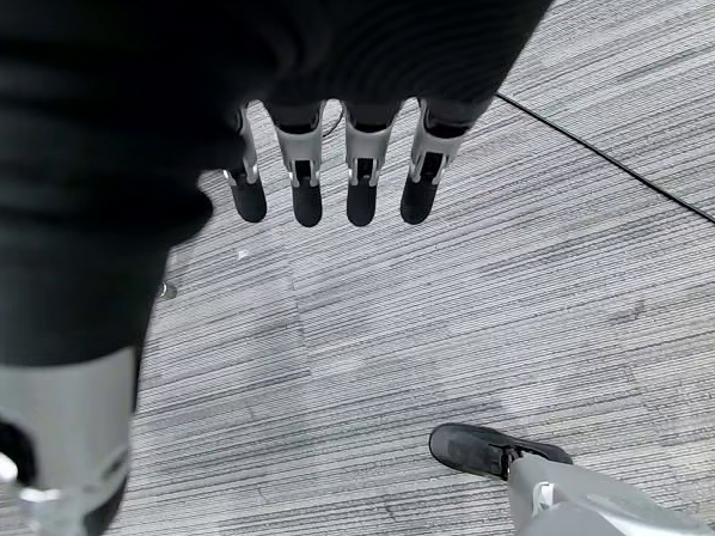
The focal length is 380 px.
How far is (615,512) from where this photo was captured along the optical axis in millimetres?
239

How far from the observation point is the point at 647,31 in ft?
2.087

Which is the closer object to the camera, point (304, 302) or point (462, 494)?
point (462, 494)

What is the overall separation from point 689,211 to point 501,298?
10.90 inches

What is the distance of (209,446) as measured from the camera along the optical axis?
2.224 feet

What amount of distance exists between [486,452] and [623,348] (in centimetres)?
24.2

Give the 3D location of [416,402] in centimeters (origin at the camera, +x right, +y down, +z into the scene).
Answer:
(9.4, 21.5, 60.0)

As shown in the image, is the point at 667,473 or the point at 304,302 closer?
the point at 667,473

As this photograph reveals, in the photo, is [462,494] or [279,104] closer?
[279,104]

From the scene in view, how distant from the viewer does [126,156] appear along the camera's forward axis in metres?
0.054

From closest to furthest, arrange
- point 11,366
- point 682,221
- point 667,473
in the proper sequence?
1. point 11,366
2. point 667,473
3. point 682,221

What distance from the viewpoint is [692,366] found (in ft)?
1.732

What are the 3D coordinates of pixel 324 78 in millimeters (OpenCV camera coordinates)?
(-7, -40, 82)

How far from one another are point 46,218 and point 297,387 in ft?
2.124

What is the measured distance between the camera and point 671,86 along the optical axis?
0.612 m

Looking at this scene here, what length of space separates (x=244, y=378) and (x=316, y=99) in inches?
26.83

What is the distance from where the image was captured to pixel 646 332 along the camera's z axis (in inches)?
21.68

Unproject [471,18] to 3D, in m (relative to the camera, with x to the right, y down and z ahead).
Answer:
(0.020, -0.043, 0.070)

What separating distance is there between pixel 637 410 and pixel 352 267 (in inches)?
18.10

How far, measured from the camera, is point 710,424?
507mm

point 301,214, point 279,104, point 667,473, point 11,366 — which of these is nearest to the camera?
point 11,366

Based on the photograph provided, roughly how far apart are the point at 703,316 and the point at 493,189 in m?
0.330

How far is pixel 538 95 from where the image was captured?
66.0 centimetres
